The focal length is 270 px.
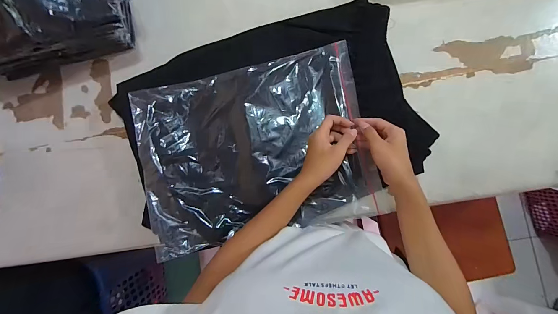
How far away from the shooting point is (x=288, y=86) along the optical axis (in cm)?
46.1

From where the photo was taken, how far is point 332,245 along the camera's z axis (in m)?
0.309

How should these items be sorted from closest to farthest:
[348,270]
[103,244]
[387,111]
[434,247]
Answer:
[348,270] < [434,247] < [387,111] < [103,244]

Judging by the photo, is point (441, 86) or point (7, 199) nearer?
point (441, 86)

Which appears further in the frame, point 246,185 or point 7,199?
point 7,199

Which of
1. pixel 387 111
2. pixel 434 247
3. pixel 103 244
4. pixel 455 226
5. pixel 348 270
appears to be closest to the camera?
pixel 348 270

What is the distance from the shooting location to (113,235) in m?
0.525

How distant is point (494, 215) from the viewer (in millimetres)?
665

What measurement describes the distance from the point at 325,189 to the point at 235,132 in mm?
181

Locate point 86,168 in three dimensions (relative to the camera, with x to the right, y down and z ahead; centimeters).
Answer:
(-37.8, 2.2, 52.7)

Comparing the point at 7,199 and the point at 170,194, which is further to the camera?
the point at 7,199

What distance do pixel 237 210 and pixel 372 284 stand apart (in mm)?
274

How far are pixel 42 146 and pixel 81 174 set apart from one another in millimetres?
102

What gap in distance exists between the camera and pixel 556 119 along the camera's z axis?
0.450 m

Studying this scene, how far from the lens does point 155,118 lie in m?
0.473

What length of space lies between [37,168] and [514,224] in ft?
5.467

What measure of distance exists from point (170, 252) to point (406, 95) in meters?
0.489

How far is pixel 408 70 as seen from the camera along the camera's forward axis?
0.482 m

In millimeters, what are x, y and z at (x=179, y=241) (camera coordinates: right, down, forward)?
(-169, 143, 456)

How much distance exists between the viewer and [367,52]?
451mm

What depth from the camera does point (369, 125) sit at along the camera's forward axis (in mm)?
415

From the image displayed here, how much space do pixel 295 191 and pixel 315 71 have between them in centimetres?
20.7

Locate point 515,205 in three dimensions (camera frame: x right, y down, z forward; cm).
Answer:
(102.1, 21.1, 115.8)
